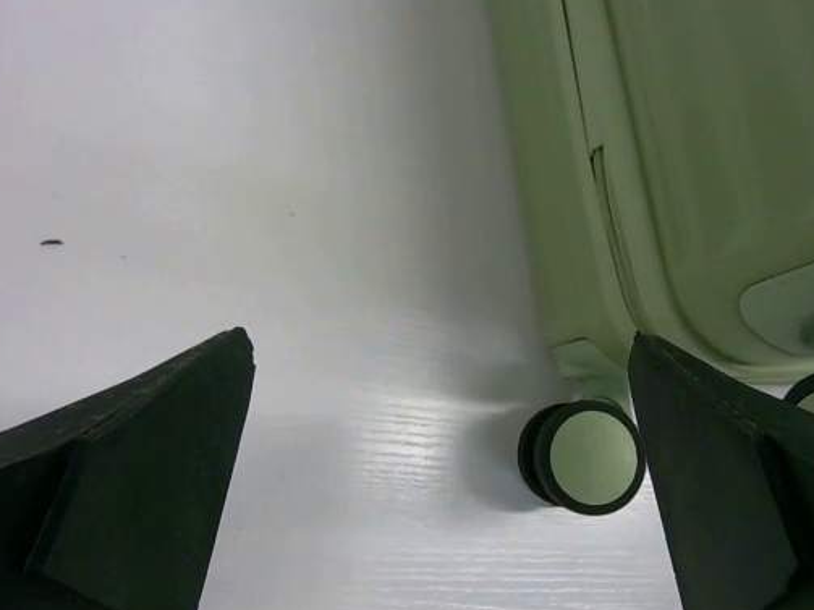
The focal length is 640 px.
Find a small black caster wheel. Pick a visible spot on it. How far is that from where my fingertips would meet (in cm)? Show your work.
Where the fingertips would meet: at (443, 348), depth ≈ 14.9 cm
Small black caster wheel: at (580, 453), depth ≈ 30.7 cm
Forward = object depth − fingertip depth = 30.7 − 14.9 = 15.8 cm
Right of the fingertips ≈ 5.9 cm
Down from the fingertips ≈ 7.1 cm
Straight-line distance = √(forward² + right² + down²) = √(15.8² + 5.9² + 7.1²) = 18.3 cm
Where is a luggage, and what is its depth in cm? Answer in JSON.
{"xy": [741, 65], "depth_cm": 20.1}
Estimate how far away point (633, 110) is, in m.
0.25
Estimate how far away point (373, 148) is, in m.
0.37
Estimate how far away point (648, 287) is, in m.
0.24
